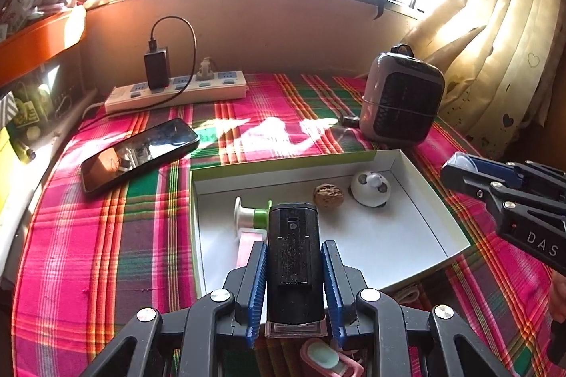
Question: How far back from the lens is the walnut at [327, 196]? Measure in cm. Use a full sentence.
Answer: From the lens, the walnut at [327, 196] is about 23 cm away.

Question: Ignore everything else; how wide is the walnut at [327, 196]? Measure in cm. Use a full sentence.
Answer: The real width of the walnut at [327, 196] is roughly 3 cm.

